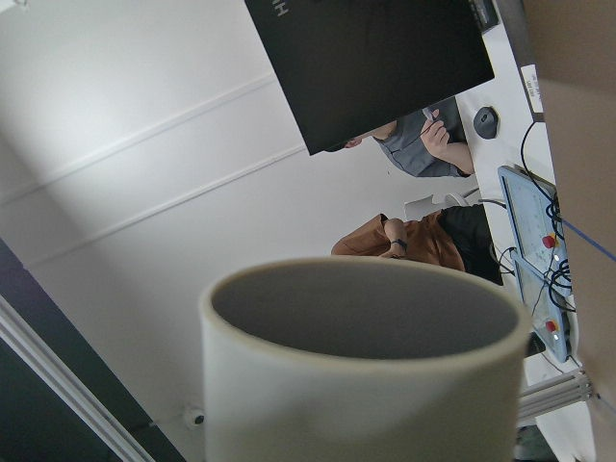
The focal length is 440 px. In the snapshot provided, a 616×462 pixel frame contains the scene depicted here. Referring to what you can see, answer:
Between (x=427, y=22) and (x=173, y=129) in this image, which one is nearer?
(x=427, y=22)

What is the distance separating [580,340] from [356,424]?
0.971m

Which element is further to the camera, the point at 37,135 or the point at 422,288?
the point at 37,135

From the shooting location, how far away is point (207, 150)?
2.631m

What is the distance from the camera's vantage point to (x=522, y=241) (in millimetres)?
1196

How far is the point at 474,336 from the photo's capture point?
0.415 feet

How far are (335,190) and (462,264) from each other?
104.5 centimetres

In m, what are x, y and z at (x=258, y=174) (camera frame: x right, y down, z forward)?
(-0.308, -0.333, 2.695)

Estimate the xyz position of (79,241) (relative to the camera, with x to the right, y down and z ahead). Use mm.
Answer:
(-1457, 73, 2821)

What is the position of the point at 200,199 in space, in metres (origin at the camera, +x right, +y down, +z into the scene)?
(-0.667, -0.184, 2.735)

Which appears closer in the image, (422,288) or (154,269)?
(422,288)

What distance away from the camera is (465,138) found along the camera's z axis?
142.0 cm

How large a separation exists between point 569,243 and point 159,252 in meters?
2.529

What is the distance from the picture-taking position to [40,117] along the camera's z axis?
254.5 cm

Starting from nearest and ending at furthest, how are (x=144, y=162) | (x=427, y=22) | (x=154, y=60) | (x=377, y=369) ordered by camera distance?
(x=377, y=369), (x=427, y=22), (x=154, y=60), (x=144, y=162)

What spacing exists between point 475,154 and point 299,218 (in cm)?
155.9

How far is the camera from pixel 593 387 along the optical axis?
906 mm

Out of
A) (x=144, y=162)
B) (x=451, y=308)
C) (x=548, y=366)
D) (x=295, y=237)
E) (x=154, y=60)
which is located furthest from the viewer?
(x=295, y=237)

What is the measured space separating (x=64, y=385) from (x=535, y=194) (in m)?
1.023

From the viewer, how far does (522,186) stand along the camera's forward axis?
1043mm

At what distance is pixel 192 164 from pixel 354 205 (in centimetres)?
102.6

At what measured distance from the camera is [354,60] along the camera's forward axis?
2.291ft

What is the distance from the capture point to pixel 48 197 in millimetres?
2713
